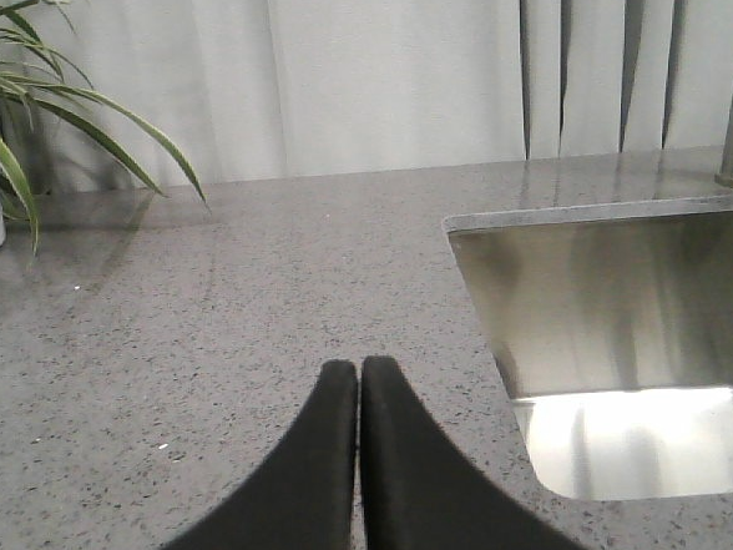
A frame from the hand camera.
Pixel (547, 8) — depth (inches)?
approximately 25.4 inches
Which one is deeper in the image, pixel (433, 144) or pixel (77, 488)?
pixel (433, 144)
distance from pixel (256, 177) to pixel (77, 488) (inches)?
approximately 19.9 inches
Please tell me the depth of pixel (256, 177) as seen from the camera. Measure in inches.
approximately 28.3 inches
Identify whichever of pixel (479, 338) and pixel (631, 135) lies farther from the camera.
pixel (631, 135)
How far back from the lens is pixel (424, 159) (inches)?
approximately 28.1 inches
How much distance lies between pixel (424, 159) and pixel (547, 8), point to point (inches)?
approximately 8.0 inches
